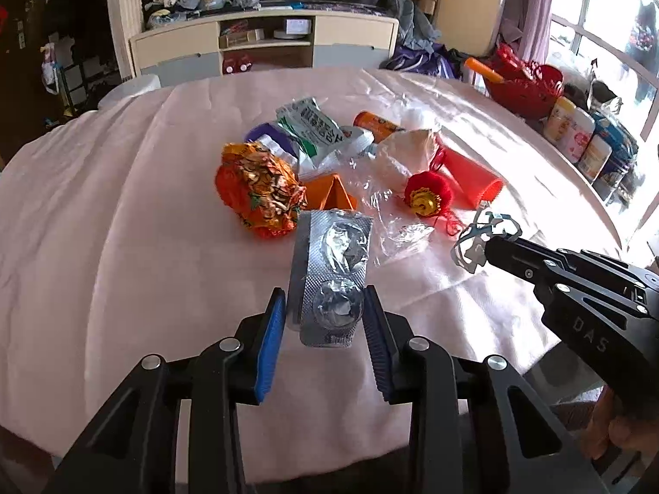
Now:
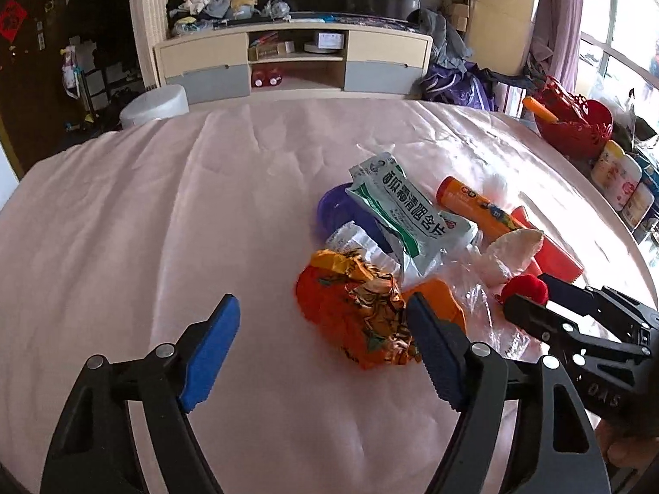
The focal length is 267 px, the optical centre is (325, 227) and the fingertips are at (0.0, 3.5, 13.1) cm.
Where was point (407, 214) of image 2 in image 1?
[315, 133]
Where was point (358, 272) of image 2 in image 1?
[248, 152]
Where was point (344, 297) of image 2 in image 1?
[236, 170]
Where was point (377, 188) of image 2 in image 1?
[294, 119]
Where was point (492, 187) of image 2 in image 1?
[408, 120]
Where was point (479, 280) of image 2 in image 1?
[380, 181]
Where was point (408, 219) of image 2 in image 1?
[315, 136]
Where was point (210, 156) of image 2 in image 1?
[172, 115]
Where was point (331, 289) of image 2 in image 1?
[229, 167]
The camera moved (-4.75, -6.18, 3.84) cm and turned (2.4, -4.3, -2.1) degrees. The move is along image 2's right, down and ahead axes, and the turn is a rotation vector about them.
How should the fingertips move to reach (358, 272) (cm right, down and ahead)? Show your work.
In image 1: (248, 152)
Lens distortion: small
With the camera's turn undone = (248, 152) rotated by (-2.4, 4.3, 2.1) degrees = (272, 163)
Parallax in y = 163 − 272 = -109 px
Pixels from centre = 163 − 227 = -64 px
Depth = (focal length × move down − pixels from centre × move ahead) / parallax = (267 × (-6.18) − (-64) × 3.84) / (-109) = (-1650.06 − (-245.76)) / (-109) = -1404.3 / (-109) = 12.9 cm
Right of the camera = (x − centre x) × depth / focal length = (358 − 325) × 12.9 / 267 = 1.6 cm
Down from the camera = (y − centre y) × depth / focal length = (272 − 227) × 12.9 / 267 = 2.2 cm
From the fingertips = (right, down, depth) − fingertips = (1.6, 2.2, 12.9) − (0.0, 3.5, 13.1) = (1.6, -1.3, -0.2) cm
Between the fingers? maybe
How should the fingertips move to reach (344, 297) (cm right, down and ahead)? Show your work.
In image 1: (236, 170)
Lens distortion: small
With the camera's turn undone = (236, 170) rotated by (-2.4, 4.3, 2.1) degrees = (260, 180)
Parallax in y = 180 − 297 = -117 px
Pixels from centre = 180 − 227 = -47 px
Depth = (focal length × move down − pixels from centre × move ahead) / parallax = (267 × (-6.18) − (-47) × 3.84) / (-117) = (-1650.06 − (-180.48)) / (-117) = -1469.58 / (-117) = 12.6 cm
Right of the camera = (x − centre x) × depth / focal length = (344 − 325) × 12.6 / 267 = 0.9 cm
Down from the camera = (y − centre y) × depth / focal length = (297 − 227) × 12.6 / 267 = 3.3 cm
From the fingertips = (right, down, depth) − fingertips = (0.9, 3.3, 12.6) − (0.0, 3.5, 13.1) = (0.9, -0.2, -0.5) cm
Between the fingers? yes
